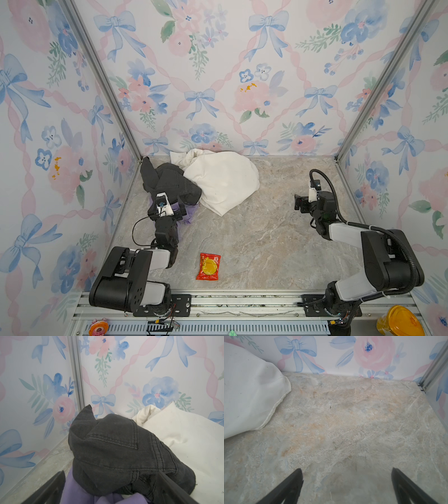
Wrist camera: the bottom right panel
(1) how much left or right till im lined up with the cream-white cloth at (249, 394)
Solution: I'd say 0.228 m left.
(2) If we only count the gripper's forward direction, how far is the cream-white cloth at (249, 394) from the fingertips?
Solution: Roughly 0.163 m.
